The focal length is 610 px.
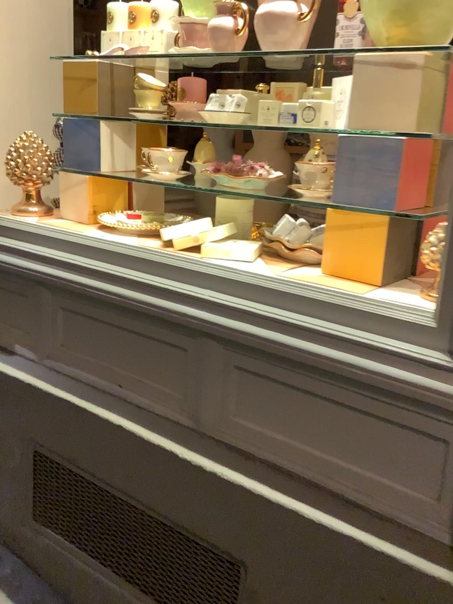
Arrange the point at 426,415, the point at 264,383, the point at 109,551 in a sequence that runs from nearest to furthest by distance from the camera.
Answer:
the point at 426,415 < the point at 264,383 < the point at 109,551

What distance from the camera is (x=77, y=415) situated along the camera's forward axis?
140 centimetres

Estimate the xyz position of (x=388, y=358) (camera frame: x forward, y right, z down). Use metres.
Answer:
(0.98, 0.26, 0.09)

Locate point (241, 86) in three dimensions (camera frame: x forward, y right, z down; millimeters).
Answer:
(1559, 40, -553)

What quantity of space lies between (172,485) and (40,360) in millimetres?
530

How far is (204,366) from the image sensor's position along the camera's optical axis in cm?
123

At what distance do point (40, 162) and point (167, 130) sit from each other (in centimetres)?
39

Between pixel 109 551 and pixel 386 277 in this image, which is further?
pixel 109 551

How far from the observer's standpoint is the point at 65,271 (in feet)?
4.73

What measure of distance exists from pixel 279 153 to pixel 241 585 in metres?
1.37

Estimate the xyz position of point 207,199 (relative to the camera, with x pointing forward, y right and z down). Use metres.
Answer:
(2.11, -0.07, -0.36)

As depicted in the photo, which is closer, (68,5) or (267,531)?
(267,531)

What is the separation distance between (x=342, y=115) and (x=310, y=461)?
740 mm

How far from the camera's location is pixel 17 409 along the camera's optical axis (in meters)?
1.55

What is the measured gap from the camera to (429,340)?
3.15ft

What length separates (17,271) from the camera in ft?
5.12

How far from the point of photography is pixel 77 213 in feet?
5.86

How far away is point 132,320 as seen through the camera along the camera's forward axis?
1345 mm

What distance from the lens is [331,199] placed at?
4.23ft

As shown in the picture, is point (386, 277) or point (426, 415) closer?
point (426, 415)

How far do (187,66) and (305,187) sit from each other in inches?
19.7

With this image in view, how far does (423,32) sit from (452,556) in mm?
925

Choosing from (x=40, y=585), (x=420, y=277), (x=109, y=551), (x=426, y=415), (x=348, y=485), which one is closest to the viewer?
(x=426, y=415)
